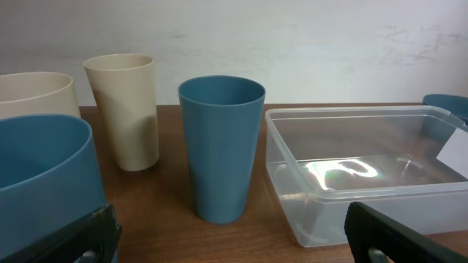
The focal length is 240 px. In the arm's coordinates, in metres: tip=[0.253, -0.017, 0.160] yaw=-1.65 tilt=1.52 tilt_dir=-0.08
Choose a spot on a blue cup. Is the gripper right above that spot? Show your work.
Blue cup: pixel (221, 98)
Spot straight below the gripper: below the picture
Error right in the picture: about -0.013 m
Error up in the picture: about 0.206 m
Picture right, in the arm's axes = (cos(yaw), sin(yaw)) = (cos(-1.65), sin(-1.65)) = (-0.079, -0.997)
Picture up, in the arm's axes = (-sin(yaw), cos(yaw)) = (0.997, -0.079)
Move = error right * picture right + error up * picture up = -0.013 * (-0.079, -0.997) + 0.206 * (0.997, -0.079) = (0.206, -0.003) m
New position = tip + move = (0.253, -0.017) + (0.206, -0.003) = (0.459, -0.020) m
Length of the move = sqrt(0.206^2 + (-0.003)^2) = 0.206 m
Lined up (within 0.02 m)? 0.206 >= 0.02, so no
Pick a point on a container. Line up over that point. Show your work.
Container: pixel (349, 154)
Spot straight below the gripper: below the picture
Error right in the picture: about 0.216 m
Error up in the picture: about 0.285 m
Picture right, in the arm's axes = (cos(yaw), sin(yaw)) = (cos(-1.65), sin(-1.65)) = (-0.079, -0.997)
Picture up, in the arm's axes = (-sin(yaw), cos(yaw)) = (0.997, -0.079)
Move = error right * picture right + error up * picture up = 0.216 * (-0.079, -0.997) + 0.285 * (0.997, -0.079) = (0.267, -0.238) m
New position = tip + move = (0.253, -0.017) + (0.267, -0.238) = (0.520, -0.255) m
Length of the move = sqrt(0.267^2 + (-0.238)^2) = 0.358 m
Lined up to begin with (within 0.02 m)? 0.358 >= 0.02, so no
